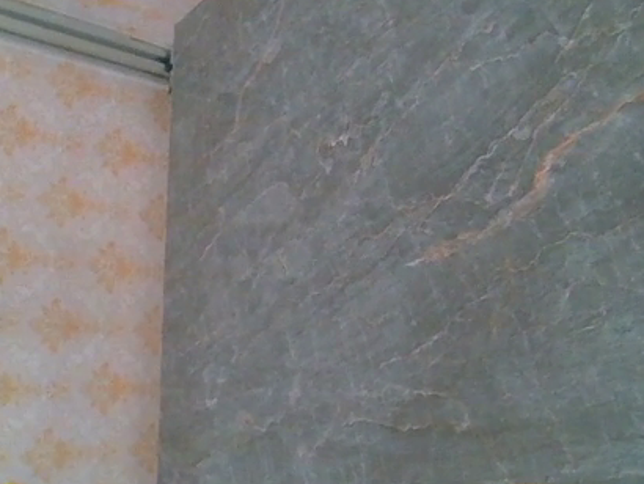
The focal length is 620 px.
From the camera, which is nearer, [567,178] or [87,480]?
[567,178]

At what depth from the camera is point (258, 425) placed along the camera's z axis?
1.627 ft

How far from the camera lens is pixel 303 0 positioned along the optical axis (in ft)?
1.695

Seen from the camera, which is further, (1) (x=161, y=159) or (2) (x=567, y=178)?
(1) (x=161, y=159)

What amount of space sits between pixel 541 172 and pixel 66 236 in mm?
540

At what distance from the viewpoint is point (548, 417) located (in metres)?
0.308

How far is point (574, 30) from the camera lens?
328 mm

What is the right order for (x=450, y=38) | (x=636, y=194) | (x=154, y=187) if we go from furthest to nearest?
1. (x=154, y=187)
2. (x=450, y=38)
3. (x=636, y=194)

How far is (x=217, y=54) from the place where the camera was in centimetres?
62.7

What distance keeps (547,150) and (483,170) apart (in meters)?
0.039

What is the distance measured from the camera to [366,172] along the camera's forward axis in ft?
1.421

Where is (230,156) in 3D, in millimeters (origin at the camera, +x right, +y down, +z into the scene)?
(-88, -81, 584)

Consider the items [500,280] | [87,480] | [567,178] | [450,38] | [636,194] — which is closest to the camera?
[636,194]

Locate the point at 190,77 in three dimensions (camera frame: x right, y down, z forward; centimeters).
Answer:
(-14.3, -17.7, 66.8)

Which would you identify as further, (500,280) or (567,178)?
(500,280)

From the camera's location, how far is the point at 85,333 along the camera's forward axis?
68.2 centimetres

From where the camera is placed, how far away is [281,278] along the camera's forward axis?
1.622 feet

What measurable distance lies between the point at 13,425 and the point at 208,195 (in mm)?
324

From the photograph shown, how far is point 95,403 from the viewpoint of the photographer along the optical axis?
26.68 inches

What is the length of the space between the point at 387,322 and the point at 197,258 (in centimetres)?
27.4

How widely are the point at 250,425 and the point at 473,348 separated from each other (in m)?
0.235

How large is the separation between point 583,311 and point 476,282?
0.207ft

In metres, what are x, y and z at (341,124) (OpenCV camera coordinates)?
(0.013, -0.085, 0.461)
